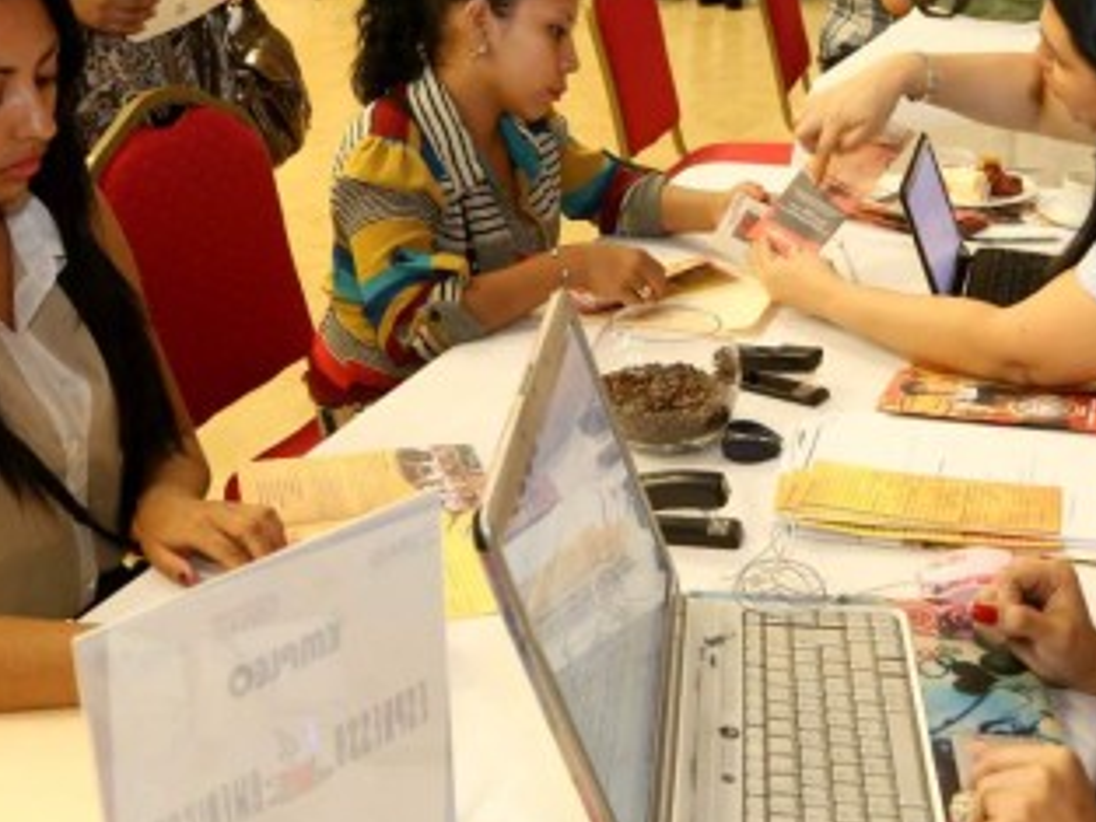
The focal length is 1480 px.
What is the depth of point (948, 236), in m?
2.045
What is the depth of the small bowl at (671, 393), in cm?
161.2
